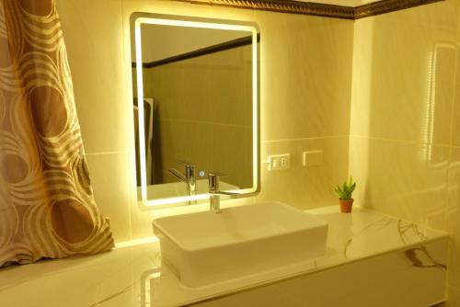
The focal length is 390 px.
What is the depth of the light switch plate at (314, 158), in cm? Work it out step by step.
Edge pixels: (302, 158), (323, 158)
Actual size ≈ 10.2 cm
Apparent size = 323 − 302 = 21 px
Depth = focal length × actual size ÷ apparent size = 390 × 10.2 ÷ 21 = 189.4 cm
